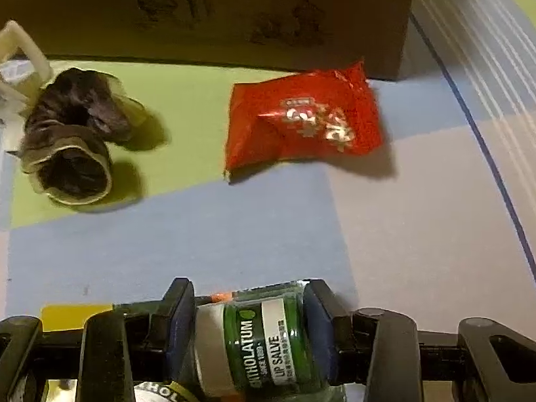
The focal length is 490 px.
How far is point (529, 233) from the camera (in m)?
0.182
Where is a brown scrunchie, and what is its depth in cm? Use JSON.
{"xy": [71, 140], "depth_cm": 18.4}
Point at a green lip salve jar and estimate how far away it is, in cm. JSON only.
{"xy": [256, 349], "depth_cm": 12.9}
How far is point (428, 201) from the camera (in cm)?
19.6
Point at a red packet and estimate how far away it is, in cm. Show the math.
Location: (302, 120)
Edge pixels: (289, 75), (305, 159)
Apparent size = √((305 − 289)² + (159 − 75)²) = 86 px
Real size ≈ 3.6 cm
Depth = focal length × real size ÷ apparent size = 490 × 3.6 ÷ 86 = 20.5 cm
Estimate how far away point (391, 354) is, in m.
0.079
